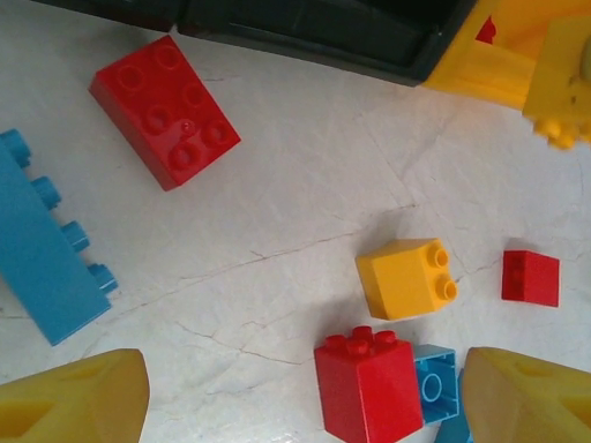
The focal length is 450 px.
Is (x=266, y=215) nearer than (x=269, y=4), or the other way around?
(x=269, y=4)

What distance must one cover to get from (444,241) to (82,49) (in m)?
0.205

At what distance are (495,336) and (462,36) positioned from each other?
0.589 feet

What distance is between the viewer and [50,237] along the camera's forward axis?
0.427ft

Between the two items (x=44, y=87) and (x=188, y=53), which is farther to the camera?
(x=188, y=53)

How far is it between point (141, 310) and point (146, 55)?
9.4 centimetres

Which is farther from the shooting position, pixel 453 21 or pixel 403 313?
pixel 403 313

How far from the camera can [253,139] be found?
0.201m

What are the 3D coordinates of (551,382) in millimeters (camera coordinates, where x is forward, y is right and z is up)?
(73, 41, -26)

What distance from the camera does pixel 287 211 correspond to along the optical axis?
20.8 centimetres

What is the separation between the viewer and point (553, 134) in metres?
0.170

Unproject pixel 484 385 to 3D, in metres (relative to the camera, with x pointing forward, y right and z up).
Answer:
(0.085, 0.035, -0.031)

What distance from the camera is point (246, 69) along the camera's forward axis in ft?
0.660

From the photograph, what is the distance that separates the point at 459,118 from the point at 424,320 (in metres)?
0.124

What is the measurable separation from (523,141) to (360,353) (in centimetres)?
20.8

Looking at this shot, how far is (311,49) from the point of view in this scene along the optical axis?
0.591 ft

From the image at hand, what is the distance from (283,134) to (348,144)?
0.124ft

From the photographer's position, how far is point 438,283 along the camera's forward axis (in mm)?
214

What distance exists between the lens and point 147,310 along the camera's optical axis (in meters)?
0.173

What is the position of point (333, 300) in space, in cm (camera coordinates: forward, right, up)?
(21.8, 1.8, -3.8)

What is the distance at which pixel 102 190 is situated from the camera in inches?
6.59

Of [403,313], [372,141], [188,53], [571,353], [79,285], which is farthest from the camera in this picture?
[571,353]

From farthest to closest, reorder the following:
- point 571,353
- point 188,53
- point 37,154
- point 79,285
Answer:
point 571,353
point 188,53
point 37,154
point 79,285
